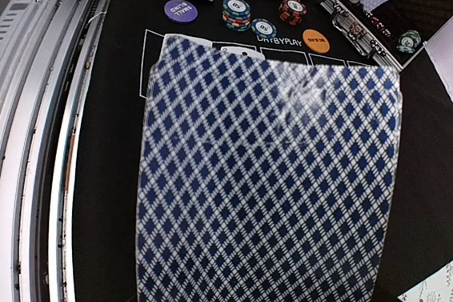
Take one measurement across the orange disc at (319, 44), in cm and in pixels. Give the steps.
True size ~ 4.8 cm
Opposite edges: (305, 30), (327, 52)
Size in pixels = sqrt((327 - 305)**2 + (52 - 30)**2) = 31 px
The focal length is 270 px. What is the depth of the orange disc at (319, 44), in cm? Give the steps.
Distance = focal length * true size / size in pixels = 270 * 4.8 / 31 = 41.8 cm
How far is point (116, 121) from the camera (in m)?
0.226
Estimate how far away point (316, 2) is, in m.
0.483
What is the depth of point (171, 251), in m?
0.051
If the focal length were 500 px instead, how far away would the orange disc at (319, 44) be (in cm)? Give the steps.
Distance = focal length * true size / size in pixels = 500 * 4.8 / 31 = 77.4 cm
